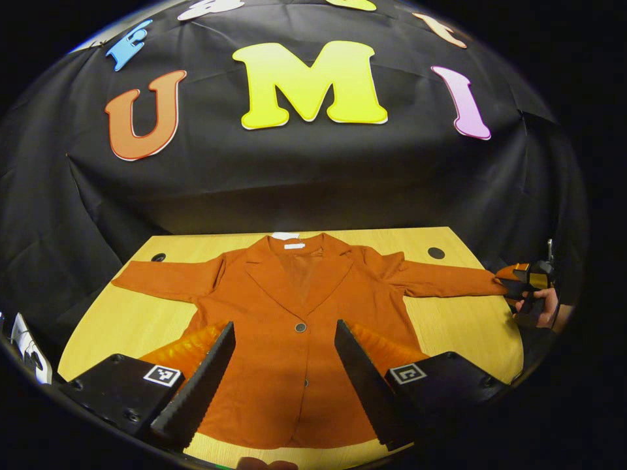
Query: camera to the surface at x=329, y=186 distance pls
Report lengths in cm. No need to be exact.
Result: 51 cm
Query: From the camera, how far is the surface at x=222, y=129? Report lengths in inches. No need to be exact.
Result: 16 in
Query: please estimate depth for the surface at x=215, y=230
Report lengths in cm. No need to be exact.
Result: 61 cm
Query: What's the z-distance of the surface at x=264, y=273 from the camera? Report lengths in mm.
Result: 462 mm
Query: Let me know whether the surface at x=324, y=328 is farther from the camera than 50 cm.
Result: no
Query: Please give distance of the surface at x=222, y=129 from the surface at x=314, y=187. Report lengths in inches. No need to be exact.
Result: 11 in
